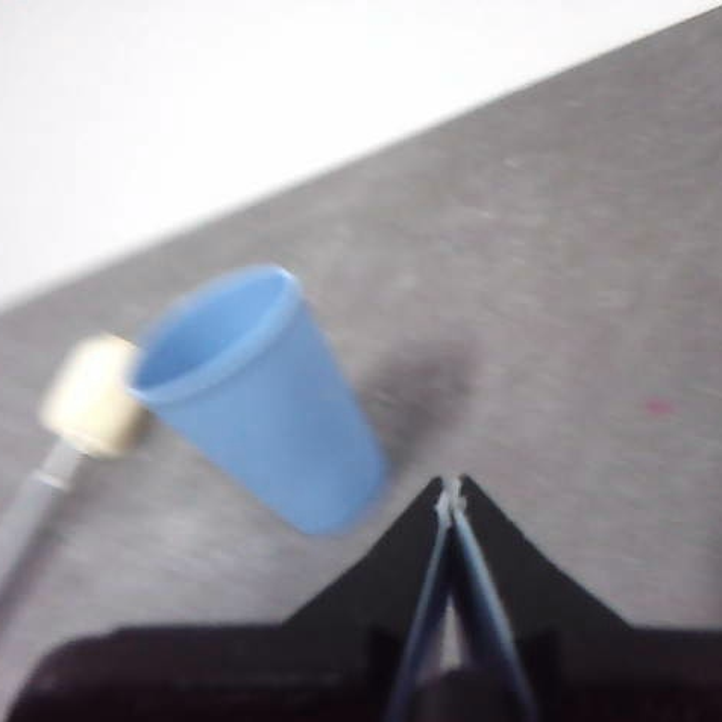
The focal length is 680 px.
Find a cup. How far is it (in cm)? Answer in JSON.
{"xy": [235, 370], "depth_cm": 25.9}
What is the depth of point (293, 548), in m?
0.33
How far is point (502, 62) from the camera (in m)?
0.70
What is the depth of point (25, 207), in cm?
84.2
